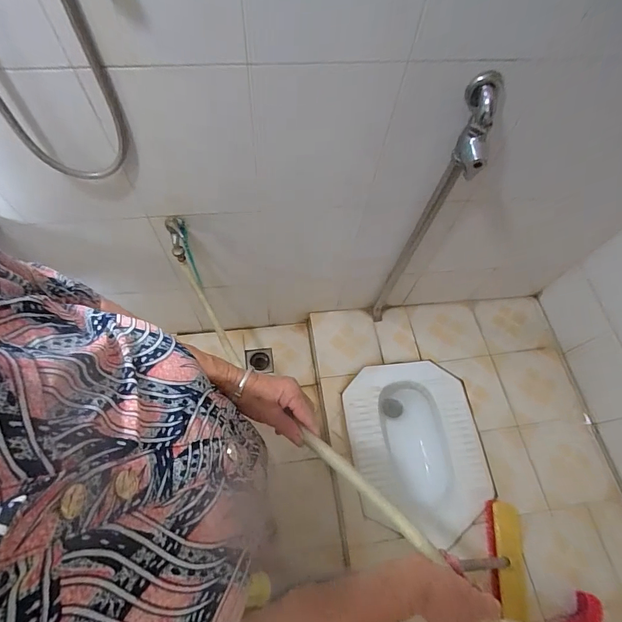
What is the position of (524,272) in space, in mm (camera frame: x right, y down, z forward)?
(758, -137, 1363)

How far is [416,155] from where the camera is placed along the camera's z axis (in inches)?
36.36

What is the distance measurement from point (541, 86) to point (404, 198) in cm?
37.2

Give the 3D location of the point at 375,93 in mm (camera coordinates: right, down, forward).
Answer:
(121, -415, 725)

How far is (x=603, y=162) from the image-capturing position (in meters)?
1.024

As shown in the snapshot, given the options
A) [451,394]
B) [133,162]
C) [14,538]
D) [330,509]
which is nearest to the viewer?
[14,538]

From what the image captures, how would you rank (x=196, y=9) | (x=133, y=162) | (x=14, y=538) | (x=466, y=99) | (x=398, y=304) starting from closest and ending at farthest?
(x=14, y=538), (x=196, y=9), (x=133, y=162), (x=466, y=99), (x=398, y=304)

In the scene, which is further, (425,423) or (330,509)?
(425,423)

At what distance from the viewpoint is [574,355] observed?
145.5 cm

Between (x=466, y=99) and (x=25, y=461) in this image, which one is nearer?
(x=25, y=461)

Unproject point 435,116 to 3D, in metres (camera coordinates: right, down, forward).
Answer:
(0.265, -0.417, 0.818)

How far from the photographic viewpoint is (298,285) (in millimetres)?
1271

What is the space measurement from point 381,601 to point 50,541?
1.150ft

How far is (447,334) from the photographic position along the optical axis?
145.2 cm

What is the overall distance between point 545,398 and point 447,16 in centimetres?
131.2

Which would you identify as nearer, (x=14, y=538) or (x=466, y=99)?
(x=14, y=538)

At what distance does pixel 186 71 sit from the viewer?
592 mm

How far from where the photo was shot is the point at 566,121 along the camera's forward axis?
34.82 inches

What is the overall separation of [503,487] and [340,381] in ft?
2.108

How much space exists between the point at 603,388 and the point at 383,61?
1.348 metres

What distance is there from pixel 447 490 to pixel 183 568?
4.173 ft

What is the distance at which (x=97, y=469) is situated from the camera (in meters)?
0.169

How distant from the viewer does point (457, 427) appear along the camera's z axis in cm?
133.8
